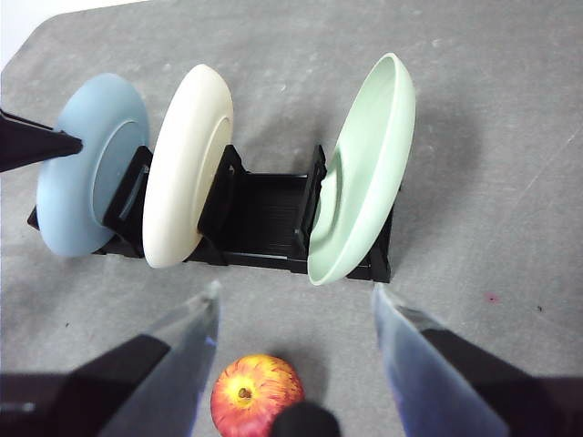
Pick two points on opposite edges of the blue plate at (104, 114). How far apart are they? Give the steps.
Physical size ≈ 18.3 cm
Edge pixels: (56, 253), (122, 79)
Apparent size = √((122 − 56)² + (253 − 79)²) = 186 px
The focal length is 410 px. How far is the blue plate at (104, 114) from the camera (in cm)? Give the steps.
Depth = focal length × physical size ÷ apparent size = 410 × 18.3 ÷ 186 = 40.3 cm
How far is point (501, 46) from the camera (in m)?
0.500
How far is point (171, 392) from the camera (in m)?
0.092
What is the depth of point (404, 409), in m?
0.107
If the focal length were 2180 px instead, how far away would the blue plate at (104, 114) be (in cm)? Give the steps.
Depth = focal length × physical size ÷ apparent size = 2180 × 18.3 ÷ 186 = 214.5 cm
